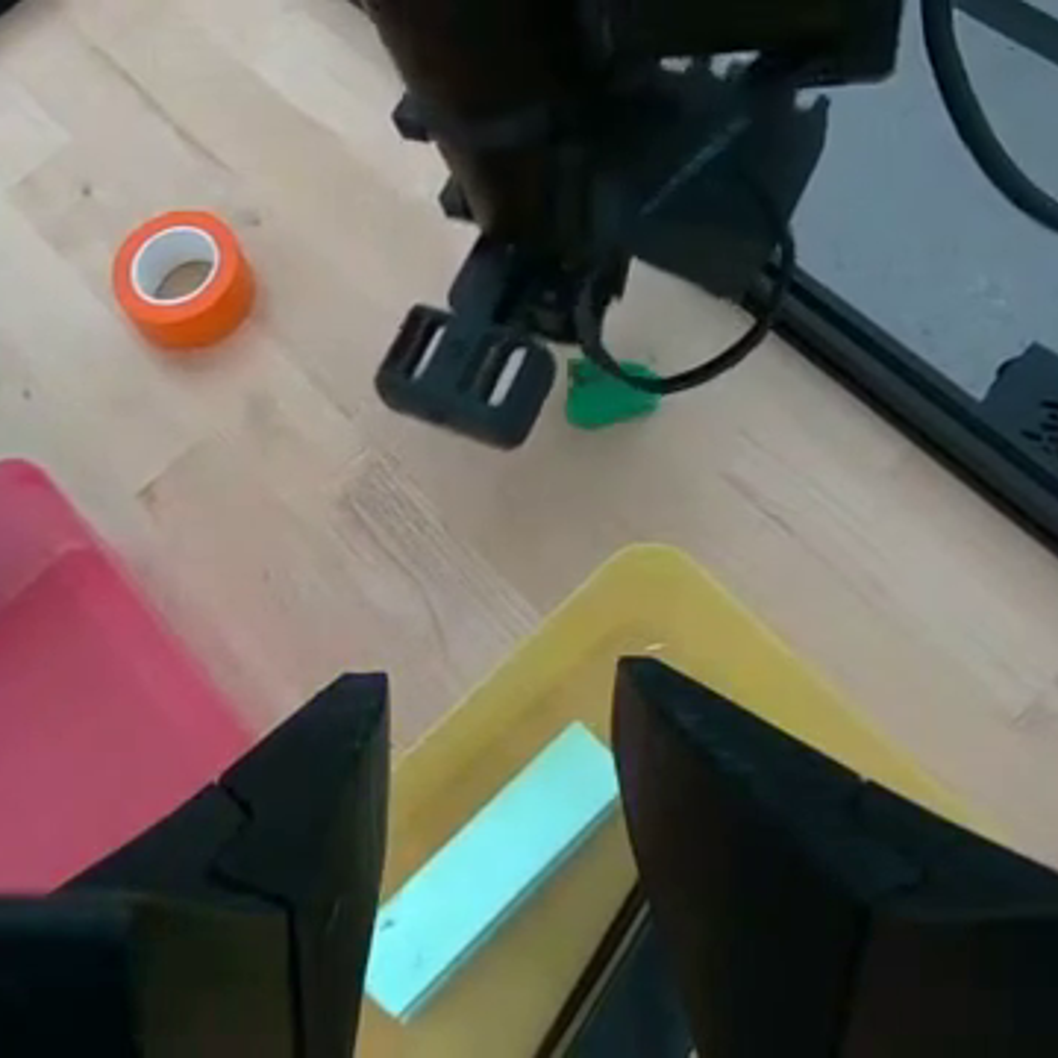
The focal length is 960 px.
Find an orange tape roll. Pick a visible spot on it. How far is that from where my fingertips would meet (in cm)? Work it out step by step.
Where the fingertips would meet: pixel (502, 699), depth ~ 10.9 cm
Orange tape roll: pixel (183, 239), depth ~ 44.7 cm
Ahead = object depth - fingertip depth = 44.7 - 10.9 = 33.8 cm
Right of the fingertips ~ -11.7 cm
Down from the fingertips ~ -15.8 cm
Straight-line distance = sqrt(ahead**2 + right**2 + down**2) = sqrt(33.8**2 + (-11.7)**2 + (-15.8)**2) = 39.1 cm
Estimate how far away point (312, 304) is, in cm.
44.8
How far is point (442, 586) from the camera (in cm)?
39.1
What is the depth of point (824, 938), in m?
0.062
